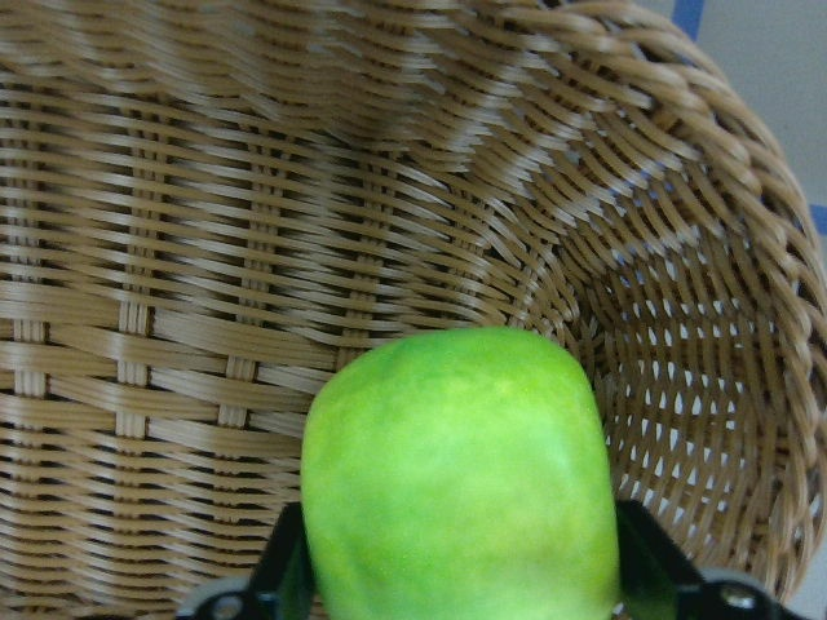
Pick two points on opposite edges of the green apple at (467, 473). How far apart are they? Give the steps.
Physical size ≈ 7.3 cm
Edges: (301, 473), (609, 473)
Size in pixels = 609 − 301 = 308 px
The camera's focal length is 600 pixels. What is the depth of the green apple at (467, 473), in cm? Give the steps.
Depth = focal length × physical size / size in pixels = 600 × 7.3 / 308 = 14.2 cm
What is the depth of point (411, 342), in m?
0.152
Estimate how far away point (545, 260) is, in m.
0.202
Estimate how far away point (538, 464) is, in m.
0.131
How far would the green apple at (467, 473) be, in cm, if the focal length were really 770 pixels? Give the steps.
Depth = focal length × physical size / size in pixels = 770 × 7.3 / 308 = 18.2 cm
